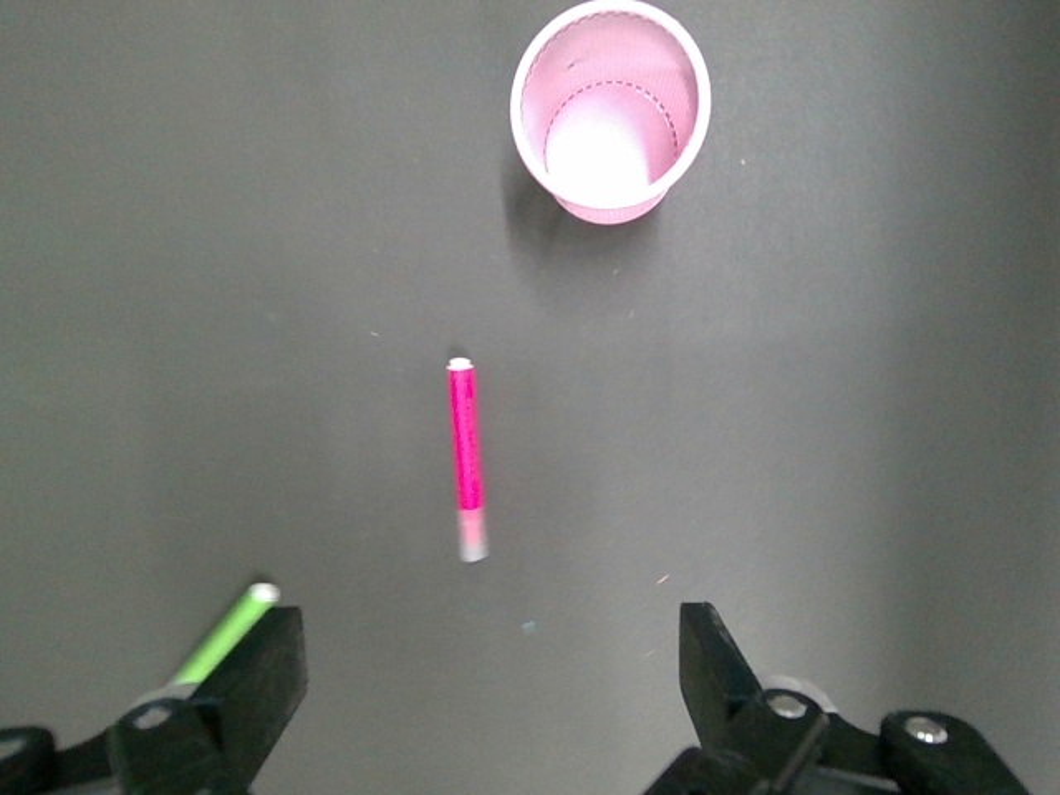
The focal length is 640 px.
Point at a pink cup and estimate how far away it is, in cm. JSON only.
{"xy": [613, 81], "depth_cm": 36.9}
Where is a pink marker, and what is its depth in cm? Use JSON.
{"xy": [461, 371], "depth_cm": 40.3}
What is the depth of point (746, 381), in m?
0.392
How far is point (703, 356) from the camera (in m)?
0.392
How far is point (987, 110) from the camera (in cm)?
35.4
